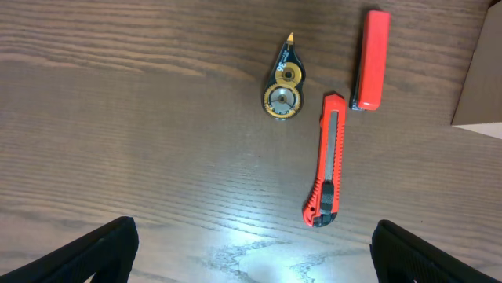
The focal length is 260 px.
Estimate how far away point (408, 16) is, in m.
0.284
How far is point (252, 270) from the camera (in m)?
0.301
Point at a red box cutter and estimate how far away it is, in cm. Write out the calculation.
Position in the image: (321, 205)
Endpoints: (317, 226), (342, 97)
Size in the image = √((342 - 317)² + (226 - 97)²) = 131 px
Real size ≈ 14.6 cm
Depth = focal length · real size / size in the image = 260 · 14.6 / 131 = 29.0 cm
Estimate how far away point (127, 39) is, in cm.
31.1
